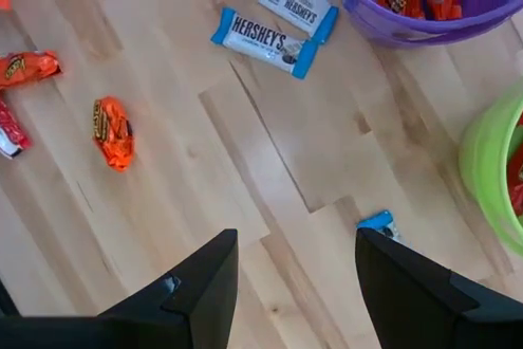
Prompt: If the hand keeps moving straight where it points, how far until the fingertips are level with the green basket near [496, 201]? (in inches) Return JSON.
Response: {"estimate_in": 4}

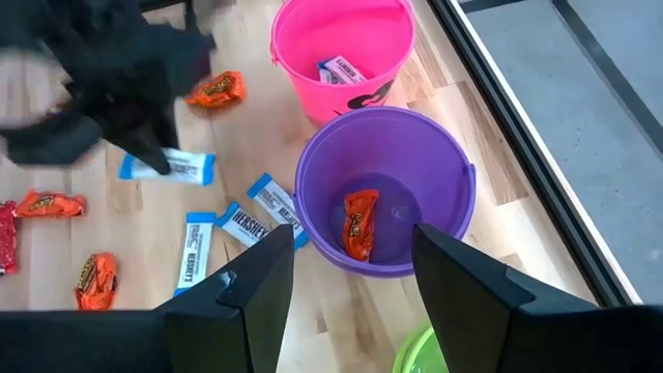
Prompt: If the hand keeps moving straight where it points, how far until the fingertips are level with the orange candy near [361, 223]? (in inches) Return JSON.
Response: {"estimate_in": 9}

